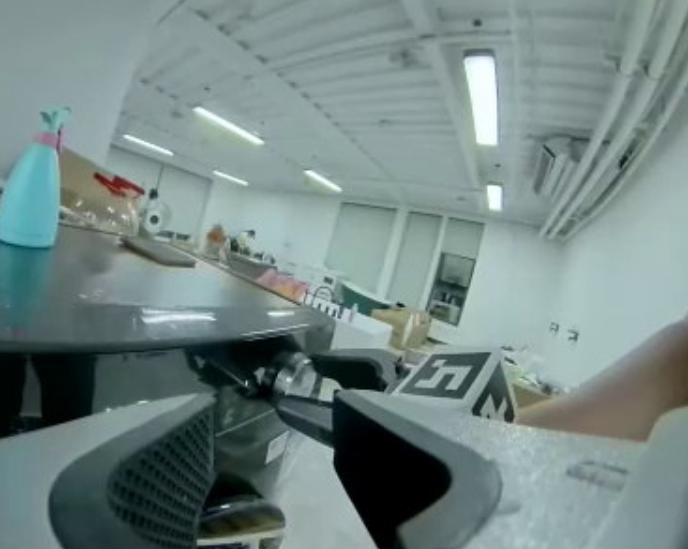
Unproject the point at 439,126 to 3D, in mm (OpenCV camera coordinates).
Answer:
(1154, -1653, 3002)

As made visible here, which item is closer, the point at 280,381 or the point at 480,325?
the point at 280,381

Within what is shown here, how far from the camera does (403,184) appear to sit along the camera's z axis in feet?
16.374

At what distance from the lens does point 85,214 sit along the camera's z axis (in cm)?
63.5

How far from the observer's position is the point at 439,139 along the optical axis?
10.895 ft

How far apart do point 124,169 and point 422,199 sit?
19.917ft

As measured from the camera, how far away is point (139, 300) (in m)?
0.209

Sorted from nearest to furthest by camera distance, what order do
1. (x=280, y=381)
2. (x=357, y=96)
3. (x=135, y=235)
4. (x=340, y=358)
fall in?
1. (x=280, y=381)
2. (x=340, y=358)
3. (x=135, y=235)
4. (x=357, y=96)

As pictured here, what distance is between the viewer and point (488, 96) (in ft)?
5.785

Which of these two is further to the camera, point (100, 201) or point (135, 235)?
point (135, 235)

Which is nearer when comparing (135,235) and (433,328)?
(135,235)

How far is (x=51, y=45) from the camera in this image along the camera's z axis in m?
0.605

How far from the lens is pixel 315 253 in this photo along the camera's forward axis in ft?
17.780

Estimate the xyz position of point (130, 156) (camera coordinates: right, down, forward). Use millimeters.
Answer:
(-4443, -2512, 4519)

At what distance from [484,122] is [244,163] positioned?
430.3cm

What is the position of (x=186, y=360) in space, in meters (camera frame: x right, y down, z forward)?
(-0.109, 0.064, 0.176)

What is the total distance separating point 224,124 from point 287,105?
3.278 feet

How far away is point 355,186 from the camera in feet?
16.924

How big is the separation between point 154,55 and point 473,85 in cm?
332.3

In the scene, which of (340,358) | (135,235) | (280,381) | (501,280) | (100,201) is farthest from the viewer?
(501,280)

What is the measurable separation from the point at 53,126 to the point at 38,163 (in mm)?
55

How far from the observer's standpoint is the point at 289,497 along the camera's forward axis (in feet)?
4.175

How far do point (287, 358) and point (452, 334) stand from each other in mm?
5321
